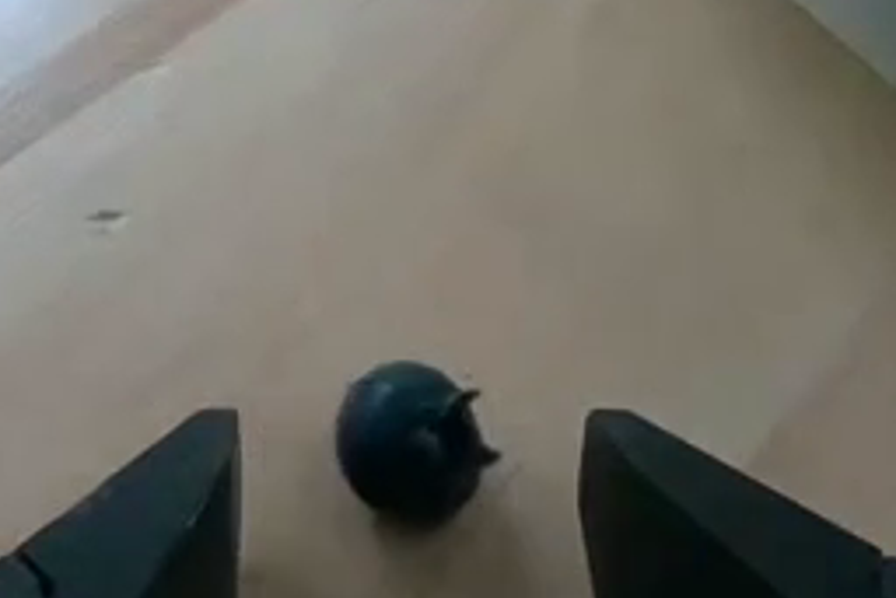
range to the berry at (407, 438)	115 millimeters.
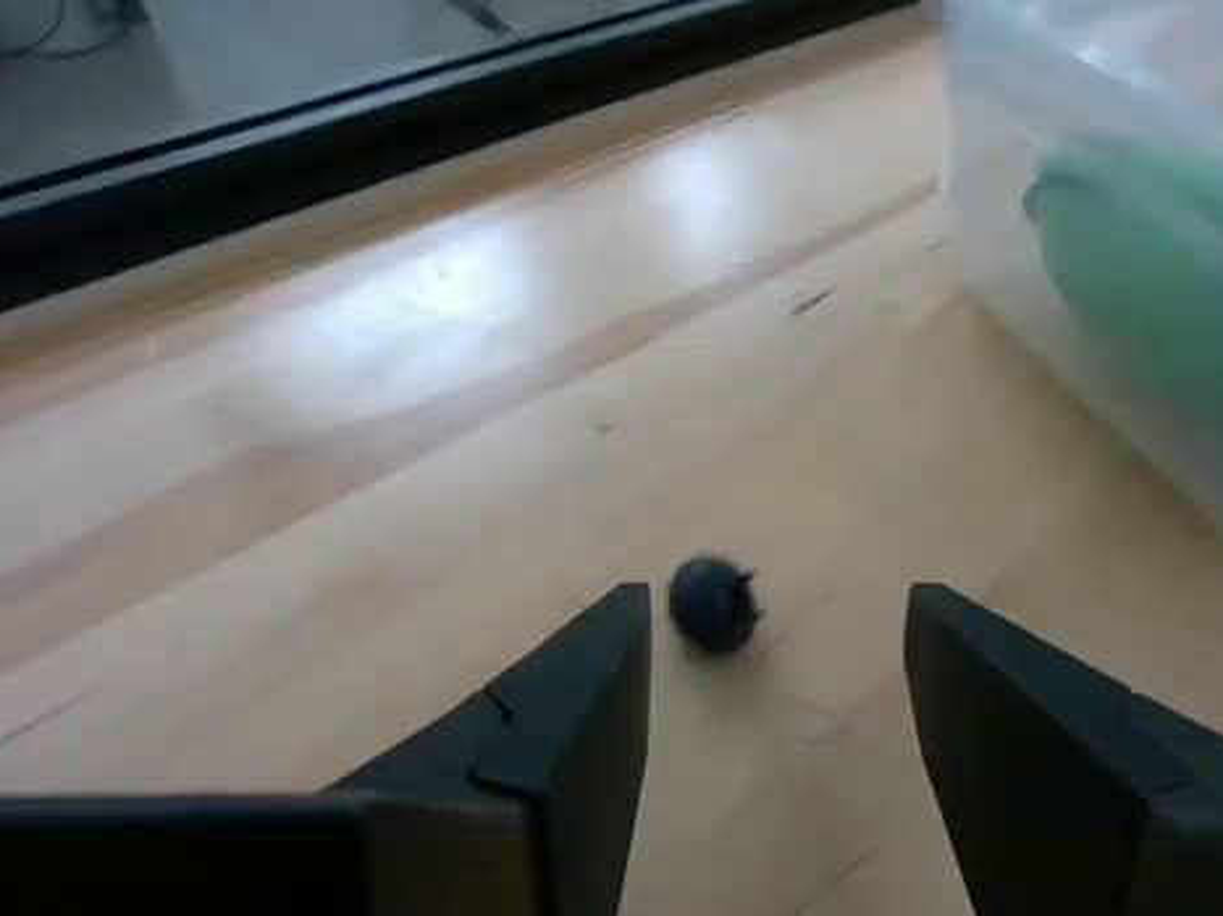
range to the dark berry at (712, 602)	139 millimeters.
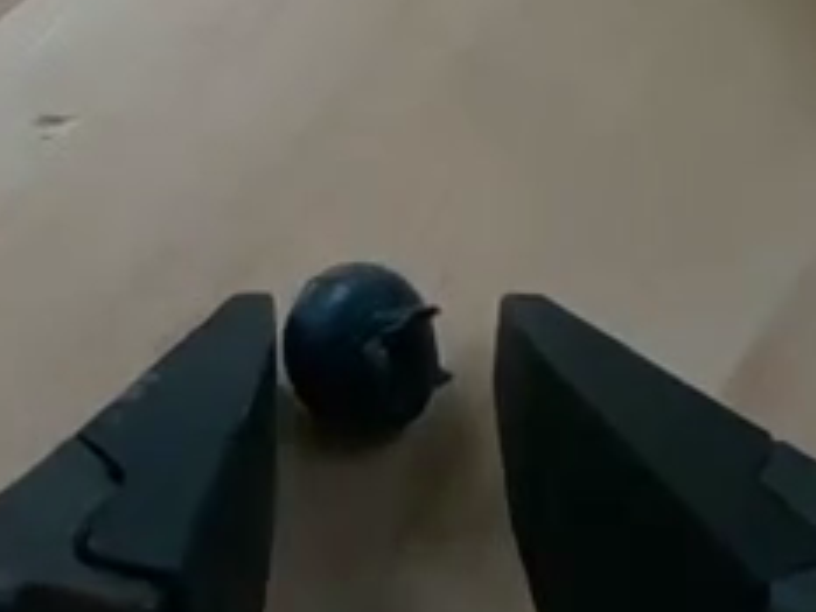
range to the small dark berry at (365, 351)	105 millimeters.
